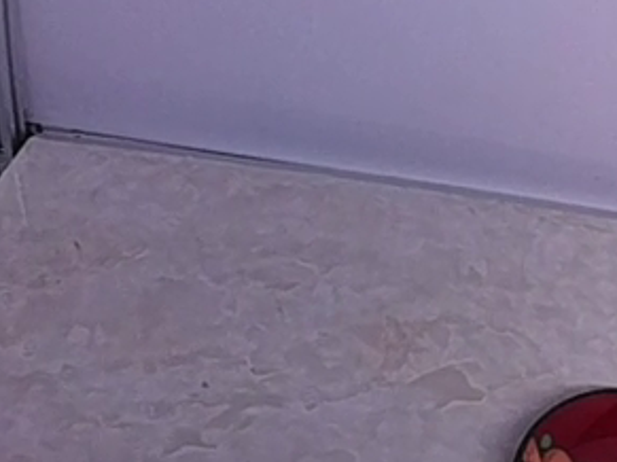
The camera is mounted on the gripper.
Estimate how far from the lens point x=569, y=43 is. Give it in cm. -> 51.1 cm
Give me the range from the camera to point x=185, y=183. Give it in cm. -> 54.6 cm
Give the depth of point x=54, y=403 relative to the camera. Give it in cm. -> 38.4 cm
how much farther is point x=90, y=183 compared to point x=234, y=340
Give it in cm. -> 10.7 cm
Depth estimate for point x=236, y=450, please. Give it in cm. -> 37.1 cm
